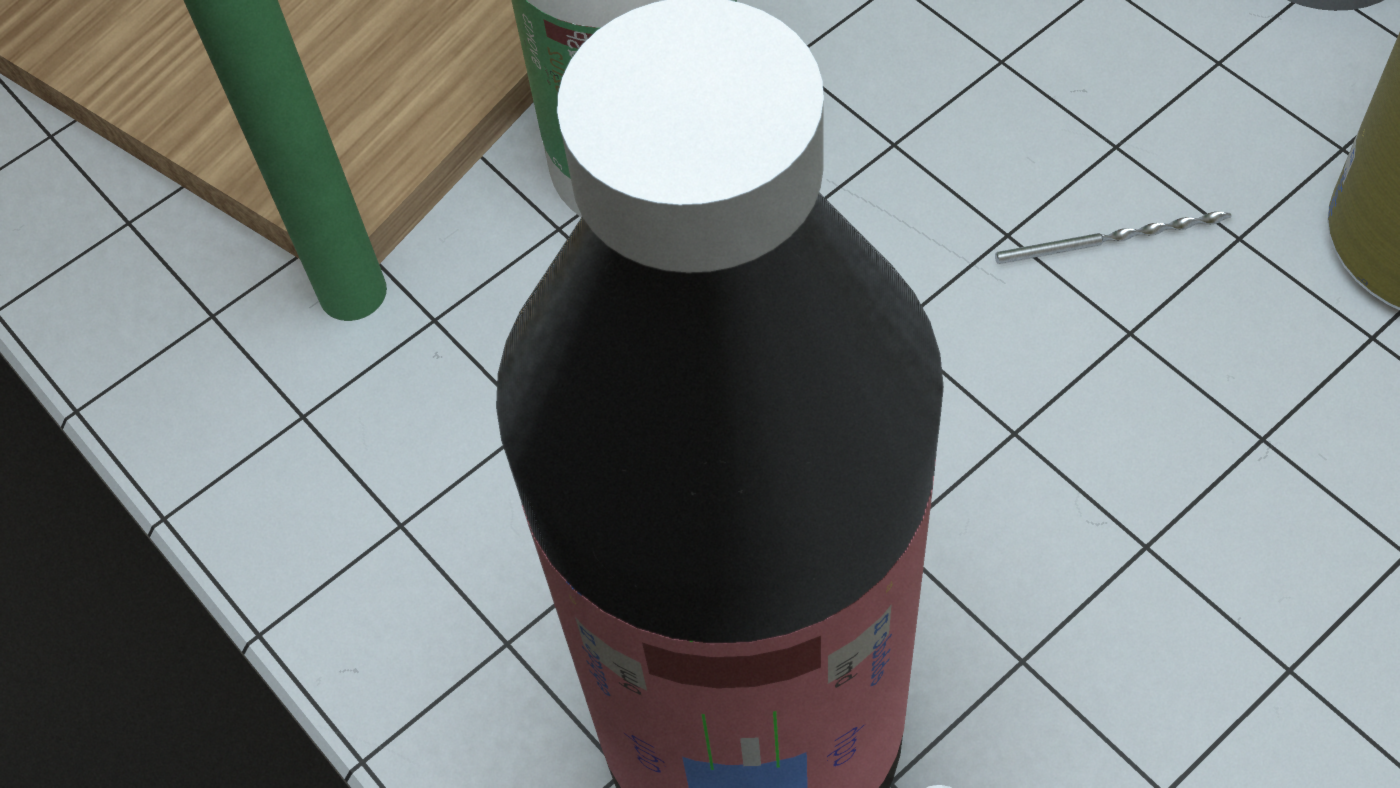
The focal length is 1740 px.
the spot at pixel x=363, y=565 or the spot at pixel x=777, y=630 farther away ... the spot at pixel x=363, y=565
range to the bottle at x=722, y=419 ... 218 millimetres
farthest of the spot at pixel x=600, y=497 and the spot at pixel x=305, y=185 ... the spot at pixel x=305, y=185
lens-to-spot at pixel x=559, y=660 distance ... 382 millimetres
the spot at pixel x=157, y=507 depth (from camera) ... 407 millimetres
